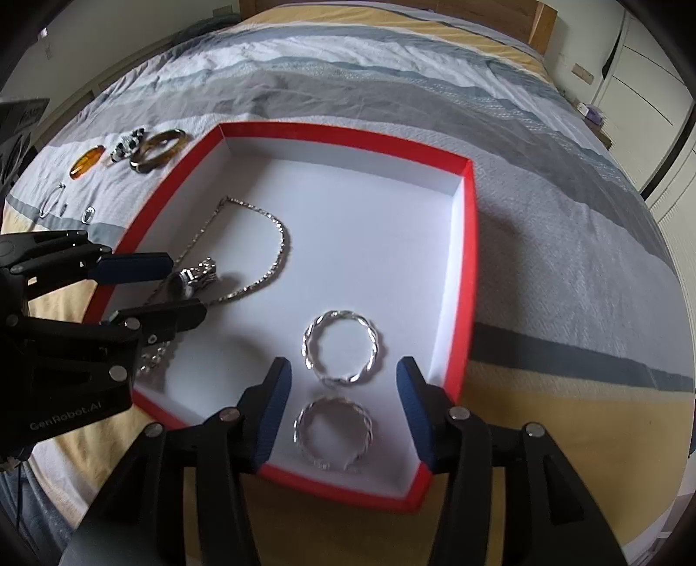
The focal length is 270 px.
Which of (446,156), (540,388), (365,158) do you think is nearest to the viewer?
(540,388)

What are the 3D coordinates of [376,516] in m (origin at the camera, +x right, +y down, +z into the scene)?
(0.015, 0.110, 0.097)

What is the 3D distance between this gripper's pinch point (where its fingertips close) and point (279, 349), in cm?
3.7

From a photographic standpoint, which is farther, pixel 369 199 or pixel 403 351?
pixel 369 199

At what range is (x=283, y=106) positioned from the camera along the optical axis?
0.806 feet

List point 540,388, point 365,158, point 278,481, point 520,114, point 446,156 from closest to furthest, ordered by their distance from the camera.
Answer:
1. point 278,481
2. point 540,388
3. point 446,156
4. point 365,158
5. point 520,114

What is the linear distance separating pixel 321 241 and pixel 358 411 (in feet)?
0.336

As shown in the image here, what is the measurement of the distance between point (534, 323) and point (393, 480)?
0.128 metres

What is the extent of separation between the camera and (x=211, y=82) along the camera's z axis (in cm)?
31.1

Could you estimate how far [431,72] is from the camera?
13.62 inches

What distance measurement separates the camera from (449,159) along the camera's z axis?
158mm

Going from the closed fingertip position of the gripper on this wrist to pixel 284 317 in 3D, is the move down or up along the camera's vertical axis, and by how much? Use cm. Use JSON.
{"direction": "up", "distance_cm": 2.3}

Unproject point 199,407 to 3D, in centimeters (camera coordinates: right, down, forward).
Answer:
(-8.0, 6.3, 12.1)

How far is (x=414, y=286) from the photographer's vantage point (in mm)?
153

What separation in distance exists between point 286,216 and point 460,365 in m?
0.141

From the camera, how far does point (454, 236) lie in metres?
0.158

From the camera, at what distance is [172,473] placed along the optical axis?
0.052 meters

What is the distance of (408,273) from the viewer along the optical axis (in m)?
0.156

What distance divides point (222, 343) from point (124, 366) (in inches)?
2.63

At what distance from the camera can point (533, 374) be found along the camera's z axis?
12.7 cm

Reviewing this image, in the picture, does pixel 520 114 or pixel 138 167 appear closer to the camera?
pixel 138 167

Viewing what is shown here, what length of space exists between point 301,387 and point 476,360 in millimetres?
97

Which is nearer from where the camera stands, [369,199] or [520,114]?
[369,199]

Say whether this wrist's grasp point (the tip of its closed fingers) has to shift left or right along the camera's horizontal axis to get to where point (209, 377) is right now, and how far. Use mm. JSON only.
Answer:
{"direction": "left", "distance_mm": 76}

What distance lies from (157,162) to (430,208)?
0.879 ft

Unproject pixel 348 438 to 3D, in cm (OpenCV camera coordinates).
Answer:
(0.2, 7.2, 11.8)

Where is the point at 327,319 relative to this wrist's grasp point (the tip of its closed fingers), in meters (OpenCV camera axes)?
(-0.010, -0.022, 0.015)
